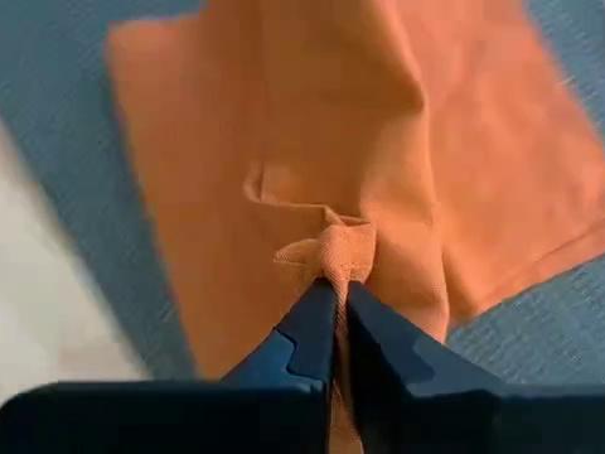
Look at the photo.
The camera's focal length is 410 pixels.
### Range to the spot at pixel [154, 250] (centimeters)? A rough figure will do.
Approx. 22cm

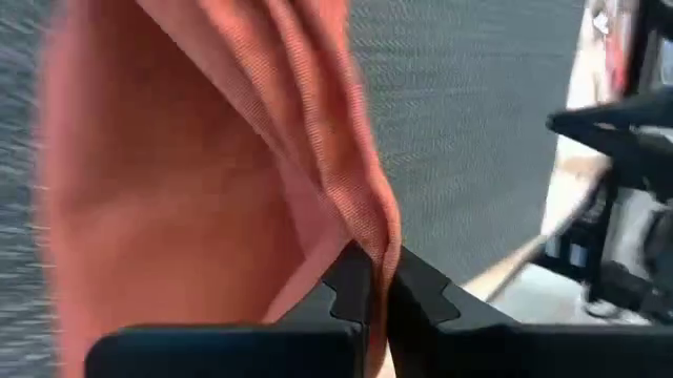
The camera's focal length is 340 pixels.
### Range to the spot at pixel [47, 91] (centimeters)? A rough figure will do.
Approx. 11cm

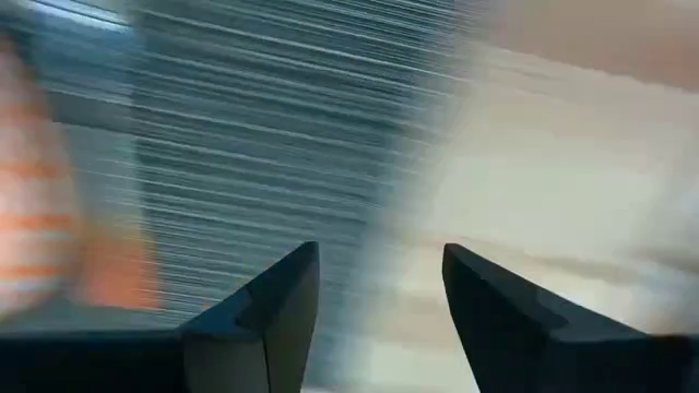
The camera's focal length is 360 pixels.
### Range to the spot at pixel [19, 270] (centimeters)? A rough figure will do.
Approx. 18cm

